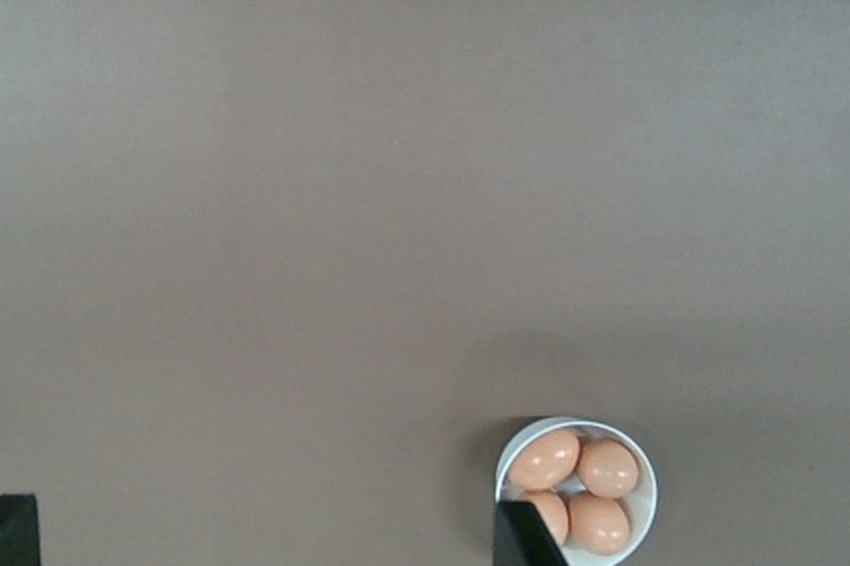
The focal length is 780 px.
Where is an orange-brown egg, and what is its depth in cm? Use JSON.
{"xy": [597, 521], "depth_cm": 56.3}
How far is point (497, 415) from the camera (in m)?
0.601
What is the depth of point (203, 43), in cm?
56.8
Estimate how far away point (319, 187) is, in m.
0.580
